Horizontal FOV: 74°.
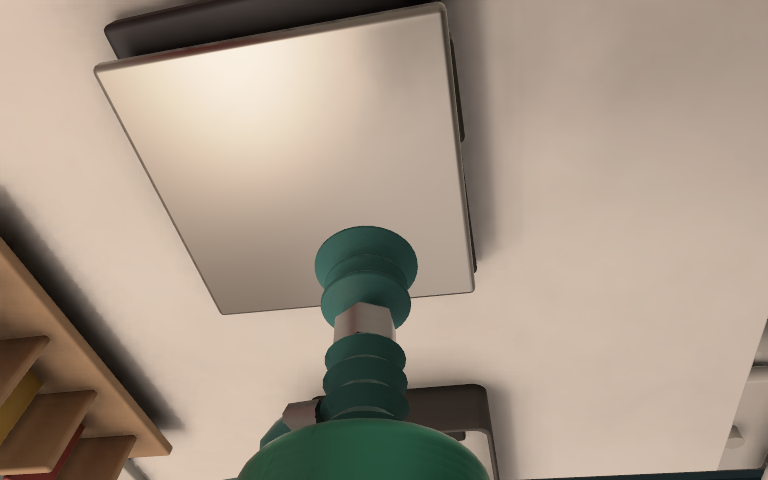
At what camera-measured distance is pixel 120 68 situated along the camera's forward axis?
200mm

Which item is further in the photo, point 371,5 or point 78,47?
point 78,47

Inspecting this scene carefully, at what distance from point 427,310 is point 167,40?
20.1 centimetres

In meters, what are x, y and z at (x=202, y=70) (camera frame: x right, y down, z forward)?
(-0.070, -0.065, 0.198)

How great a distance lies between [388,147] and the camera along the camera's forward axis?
21.4cm

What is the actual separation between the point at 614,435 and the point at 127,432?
1.192 feet

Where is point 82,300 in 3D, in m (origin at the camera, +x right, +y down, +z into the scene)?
(-0.194, 0.039, 0.331)

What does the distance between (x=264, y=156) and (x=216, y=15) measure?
5.8cm

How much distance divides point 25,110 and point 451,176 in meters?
0.210

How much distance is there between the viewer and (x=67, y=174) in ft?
0.895

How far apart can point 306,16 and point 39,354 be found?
260 mm

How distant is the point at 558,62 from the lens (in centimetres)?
22.2

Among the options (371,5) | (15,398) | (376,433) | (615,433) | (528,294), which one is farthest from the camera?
(615,433)

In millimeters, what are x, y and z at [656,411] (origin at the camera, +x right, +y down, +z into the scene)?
(193, 122, 365)

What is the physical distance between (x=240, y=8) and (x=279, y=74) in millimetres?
34

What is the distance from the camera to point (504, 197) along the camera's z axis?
0.868 feet

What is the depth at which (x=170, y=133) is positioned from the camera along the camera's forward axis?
0.216 meters

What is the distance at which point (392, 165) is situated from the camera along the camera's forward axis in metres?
0.219

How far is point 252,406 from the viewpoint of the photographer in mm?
392

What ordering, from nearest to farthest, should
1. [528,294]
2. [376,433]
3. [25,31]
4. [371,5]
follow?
[376,433]
[371,5]
[25,31]
[528,294]

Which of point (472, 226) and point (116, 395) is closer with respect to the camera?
point (472, 226)

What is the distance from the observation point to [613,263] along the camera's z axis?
286 mm

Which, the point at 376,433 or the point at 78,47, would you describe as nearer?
the point at 376,433
